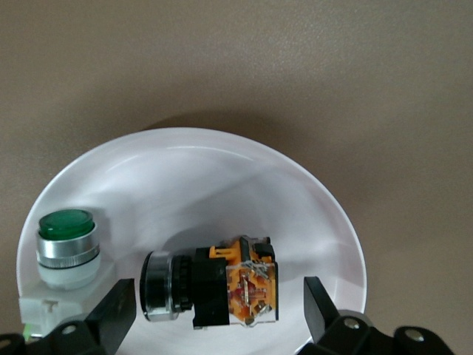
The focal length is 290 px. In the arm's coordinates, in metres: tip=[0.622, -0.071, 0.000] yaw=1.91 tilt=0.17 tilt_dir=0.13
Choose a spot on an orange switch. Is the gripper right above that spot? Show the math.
Orange switch: pixel (211, 291)
Going straight down, the gripper lands at: (219, 282)
Gap right in the picture ≈ -0.002 m
Gap up in the picture ≈ 0.009 m (measured parallel to the ground, though from here the point appears below the landing spot)
Picture right, in the arm's axes = (cos(yaw), sin(yaw)) = (cos(1.91), sin(1.91)) = (-0.333, 0.943)
Picture up, in the arm's axes = (-sin(yaw), cos(yaw)) = (-0.943, -0.333)
Move = gap right · picture right + gap up · picture up = -0.002 · (-0.333, 0.943) + 0.009 · (-0.943, -0.333) = (-0.008, -0.005) m
Goal = tip + move = (0.622, -0.071) + (-0.008, -0.005) = (0.614, -0.076) m
Distance to move = √((-0.008)² + (-0.005)²) = 0.009 m
Lined up (within 0.02 m)? 0.009 < 0.02, so yes
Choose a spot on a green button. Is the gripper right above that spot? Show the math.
Green button: pixel (67, 248)
Going straight down, the gripper lands at: (219, 282)
Gap right in the picture ≈ -0.071 m
Gap up in the picture ≈ 0.033 m
Picture right, in the arm's axes = (cos(yaw), sin(yaw)) = (cos(1.91), sin(1.91)) = (-0.333, 0.943)
Picture up, in the arm's axes = (-sin(yaw), cos(yaw)) = (-0.943, -0.333)
Move = gap right · picture right + gap up · picture up = -0.071 · (-0.333, 0.943) + 0.033 · (-0.943, -0.333) = (-0.007, -0.078) m
Goal = tip + move = (0.622, -0.071) + (-0.007, -0.078) = (0.615, -0.149) m
Distance to move = √((-0.007)² + (-0.078)²) = 0.078 m
Lined up (within 0.02 m)? 0.078 ≥ 0.02, so no
